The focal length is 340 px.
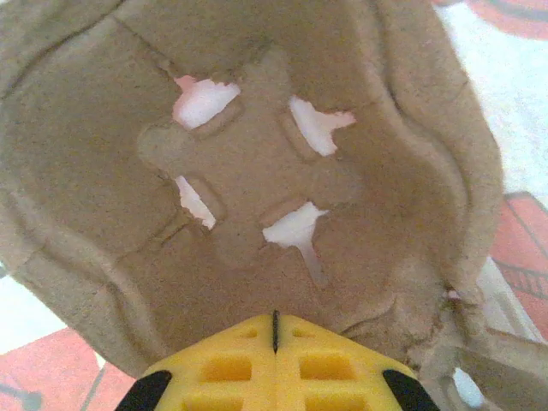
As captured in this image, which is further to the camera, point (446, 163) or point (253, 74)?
point (253, 74)

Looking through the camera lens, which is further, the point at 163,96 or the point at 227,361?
the point at 163,96

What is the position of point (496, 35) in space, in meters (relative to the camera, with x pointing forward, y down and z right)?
(0.104, -0.053, 0.070)

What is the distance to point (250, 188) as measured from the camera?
119 mm

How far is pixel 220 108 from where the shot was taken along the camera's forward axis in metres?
0.113

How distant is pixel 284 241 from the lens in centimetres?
12.4

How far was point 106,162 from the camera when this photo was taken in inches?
4.18

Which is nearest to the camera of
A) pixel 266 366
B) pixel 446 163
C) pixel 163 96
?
pixel 266 366

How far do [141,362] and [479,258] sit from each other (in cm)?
10.1

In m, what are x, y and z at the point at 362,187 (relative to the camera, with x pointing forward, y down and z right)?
(0.114, -0.006, 0.031)

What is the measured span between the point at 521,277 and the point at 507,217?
24 mm

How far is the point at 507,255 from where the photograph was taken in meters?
0.120

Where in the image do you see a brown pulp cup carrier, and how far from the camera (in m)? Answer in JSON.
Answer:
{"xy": [258, 171], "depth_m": 0.118}

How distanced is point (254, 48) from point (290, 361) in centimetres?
8.9

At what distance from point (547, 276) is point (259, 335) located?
11.3cm

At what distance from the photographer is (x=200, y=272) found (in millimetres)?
118

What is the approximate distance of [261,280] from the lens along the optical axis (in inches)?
4.74

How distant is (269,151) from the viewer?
11.6cm
